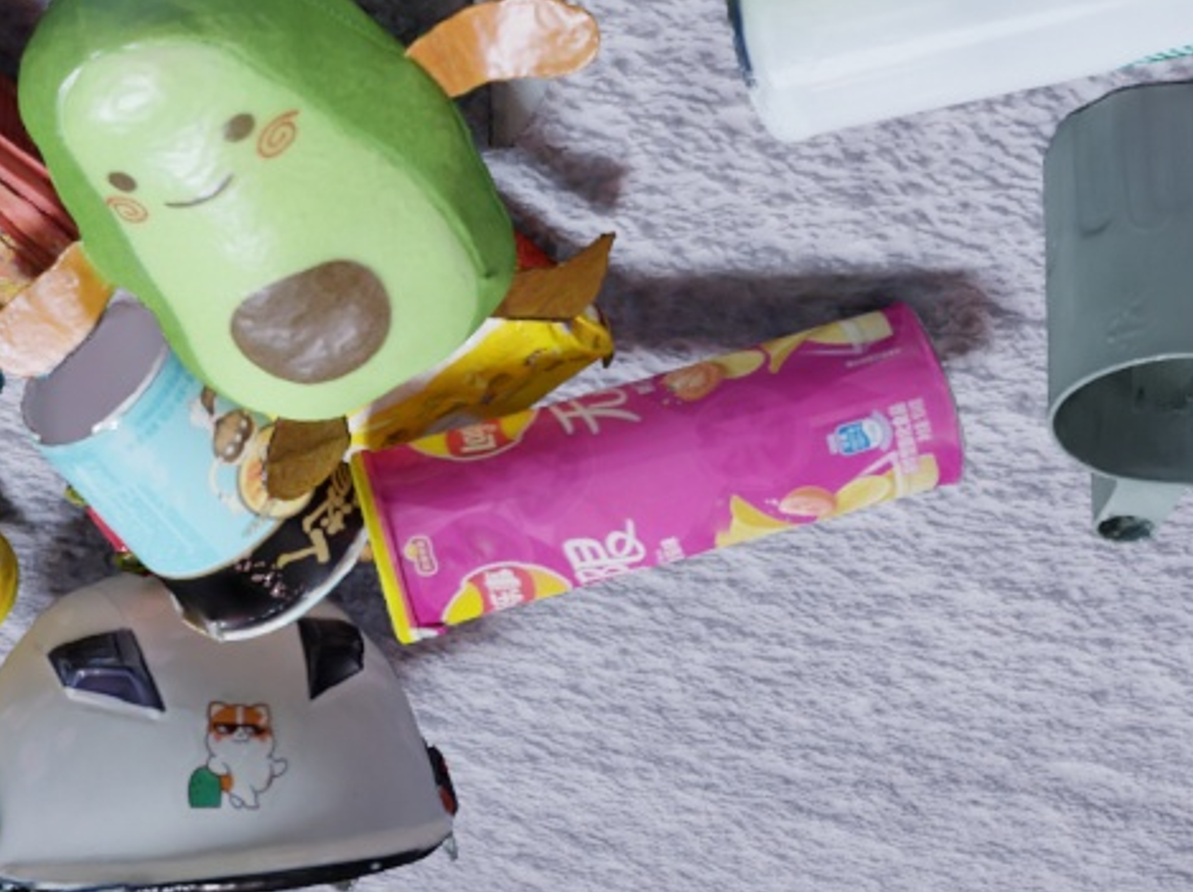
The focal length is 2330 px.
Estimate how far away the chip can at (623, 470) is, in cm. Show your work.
Edge pixels: (374, 552), (950, 389)
Real span parallel to the image plane: about 21.7 cm
Span in pixels = sqrt((950 - 374)^2 + (552 - 389)^2) = 599 px
Depth = focal length * real span / span in pixels = 2330 * 21.7 / 599 = 84.4 cm
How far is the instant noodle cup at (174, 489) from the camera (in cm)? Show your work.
Edge pixels: (70, 351), (326, 599)
Real span parallel to the image plane: about 14.1 cm
Span in pixels = sqrt((326 - 70)^2 + (599 - 351)^2) = 356 px
Depth = focal length * real span / span in pixels = 2330 * 14.1 / 356 = 92.3 cm
